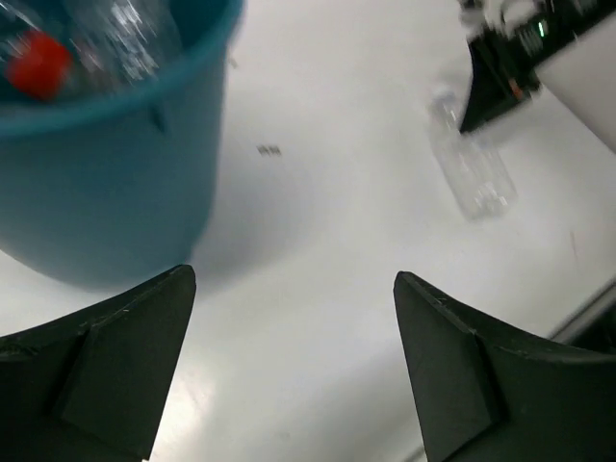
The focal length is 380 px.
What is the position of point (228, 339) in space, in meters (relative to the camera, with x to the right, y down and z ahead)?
(-0.081, 0.107, 0.385)

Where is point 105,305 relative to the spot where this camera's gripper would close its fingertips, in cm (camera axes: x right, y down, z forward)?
(-4.8, 0.2, -5.0)

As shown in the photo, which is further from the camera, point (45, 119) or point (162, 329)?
point (45, 119)

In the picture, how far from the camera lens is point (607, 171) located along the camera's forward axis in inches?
24.68

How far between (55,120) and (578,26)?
509 mm

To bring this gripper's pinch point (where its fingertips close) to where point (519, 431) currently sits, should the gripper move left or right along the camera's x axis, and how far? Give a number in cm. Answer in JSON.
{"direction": "right", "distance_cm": 4.3}

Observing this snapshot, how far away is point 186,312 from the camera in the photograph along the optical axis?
0.14 m

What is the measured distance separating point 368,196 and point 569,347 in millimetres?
433

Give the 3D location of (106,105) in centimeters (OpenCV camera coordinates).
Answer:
(-8.2, -5.2, 15.2)

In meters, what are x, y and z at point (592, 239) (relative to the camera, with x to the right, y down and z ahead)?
(0.418, 0.007, 0.550)

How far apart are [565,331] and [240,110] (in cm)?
51.4

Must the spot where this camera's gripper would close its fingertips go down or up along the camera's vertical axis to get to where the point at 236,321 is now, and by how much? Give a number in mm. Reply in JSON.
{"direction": "down", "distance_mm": 75}

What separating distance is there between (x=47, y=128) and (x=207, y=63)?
3.10 inches

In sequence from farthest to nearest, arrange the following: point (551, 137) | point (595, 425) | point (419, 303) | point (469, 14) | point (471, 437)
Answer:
point (551, 137)
point (469, 14)
point (419, 303)
point (471, 437)
point (595, 425)

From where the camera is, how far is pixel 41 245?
9.91 inches

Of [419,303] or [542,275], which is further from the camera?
[542,275]

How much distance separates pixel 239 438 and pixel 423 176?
40.2 centimetres

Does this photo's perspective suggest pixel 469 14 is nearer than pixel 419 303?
No

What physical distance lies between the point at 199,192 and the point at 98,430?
0.26 m

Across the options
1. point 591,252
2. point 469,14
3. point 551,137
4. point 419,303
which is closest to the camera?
point 419,303

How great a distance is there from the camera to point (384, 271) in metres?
0.46

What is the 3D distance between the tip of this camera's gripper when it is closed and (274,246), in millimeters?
295

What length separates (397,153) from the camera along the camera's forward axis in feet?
1.80

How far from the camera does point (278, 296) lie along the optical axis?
41.6 centimetres

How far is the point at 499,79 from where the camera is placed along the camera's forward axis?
460mm

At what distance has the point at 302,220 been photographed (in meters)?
0.47

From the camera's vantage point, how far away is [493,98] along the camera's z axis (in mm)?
476
